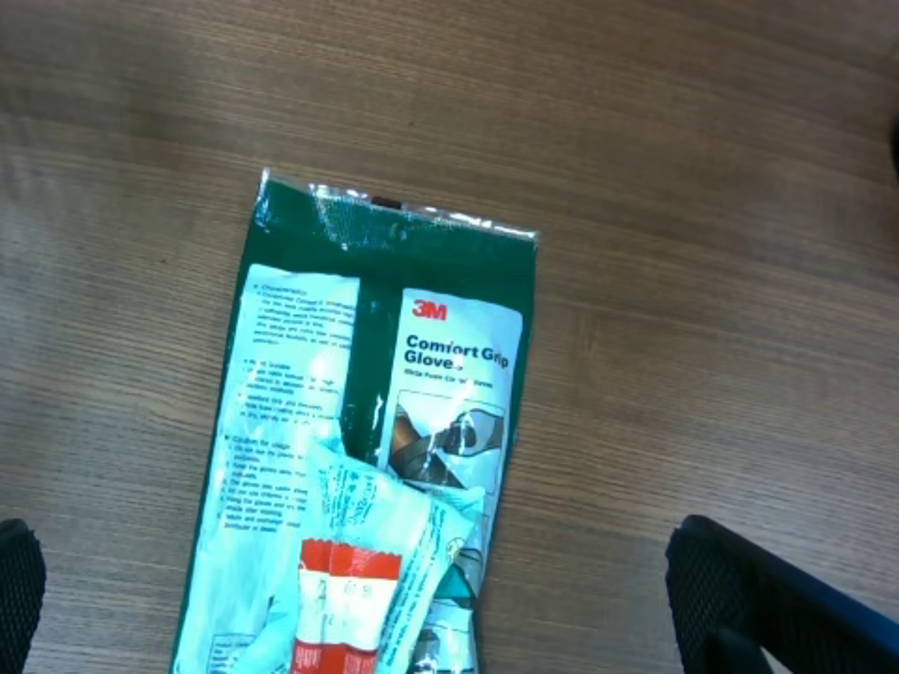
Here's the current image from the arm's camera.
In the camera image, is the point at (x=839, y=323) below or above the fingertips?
Above
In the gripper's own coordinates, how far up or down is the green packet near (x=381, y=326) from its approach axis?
4.3 centimetres down
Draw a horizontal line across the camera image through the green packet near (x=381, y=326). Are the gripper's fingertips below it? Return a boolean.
True
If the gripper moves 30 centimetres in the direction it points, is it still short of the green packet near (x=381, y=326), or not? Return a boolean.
False
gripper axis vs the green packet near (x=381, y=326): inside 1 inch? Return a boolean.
False
